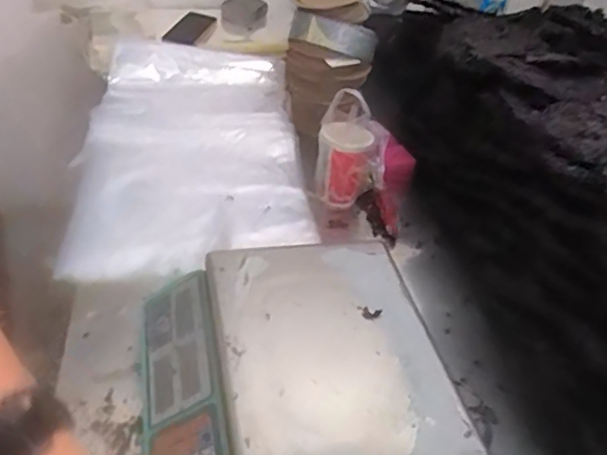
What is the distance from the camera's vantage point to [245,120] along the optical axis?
3.729 ft

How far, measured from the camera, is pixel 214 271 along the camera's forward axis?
26.40 inches

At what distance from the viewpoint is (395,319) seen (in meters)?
0.636

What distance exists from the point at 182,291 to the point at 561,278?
456 millimetres

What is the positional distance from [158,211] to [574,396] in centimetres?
63.0

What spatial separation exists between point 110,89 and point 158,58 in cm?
14.3

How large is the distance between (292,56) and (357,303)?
1.969 ft

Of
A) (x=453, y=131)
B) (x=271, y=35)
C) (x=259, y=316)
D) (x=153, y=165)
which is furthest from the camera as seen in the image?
(x=271, y=35)

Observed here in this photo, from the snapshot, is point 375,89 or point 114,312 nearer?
point 114,312

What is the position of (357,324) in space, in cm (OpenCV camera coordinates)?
(5.9, 10.8, 63.8)

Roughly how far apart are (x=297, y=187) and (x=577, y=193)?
465 millimetres

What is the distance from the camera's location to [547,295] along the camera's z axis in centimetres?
70.9

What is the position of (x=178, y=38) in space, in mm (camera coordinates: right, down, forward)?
(-295, -447, 1362)

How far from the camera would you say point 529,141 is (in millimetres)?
727

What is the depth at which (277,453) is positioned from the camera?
0.515 m

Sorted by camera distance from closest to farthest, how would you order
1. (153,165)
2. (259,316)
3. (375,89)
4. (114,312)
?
(259,316)
(114,312)
(153,165)
(375,89)

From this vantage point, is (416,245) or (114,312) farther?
(416,245)

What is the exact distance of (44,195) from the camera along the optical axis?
1568 millimetres

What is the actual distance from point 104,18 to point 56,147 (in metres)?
0.363

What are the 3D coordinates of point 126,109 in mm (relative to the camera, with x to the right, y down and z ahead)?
(-346, -229, 1124)

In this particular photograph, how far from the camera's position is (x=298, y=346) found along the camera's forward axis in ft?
1.965

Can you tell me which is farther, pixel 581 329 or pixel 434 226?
pixel 434 226

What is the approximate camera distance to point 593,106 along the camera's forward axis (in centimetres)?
74.9
